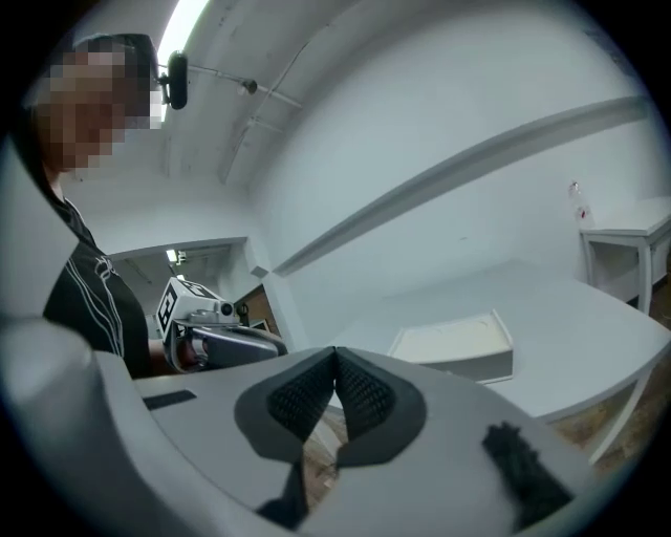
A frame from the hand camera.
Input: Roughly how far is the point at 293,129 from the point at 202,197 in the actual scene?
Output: approximately 1.61 m
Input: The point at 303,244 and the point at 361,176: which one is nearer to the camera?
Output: the point at 361,176
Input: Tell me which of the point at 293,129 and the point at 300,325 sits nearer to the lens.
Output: the point at 293,129
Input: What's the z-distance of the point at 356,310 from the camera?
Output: approximately 1.58 m
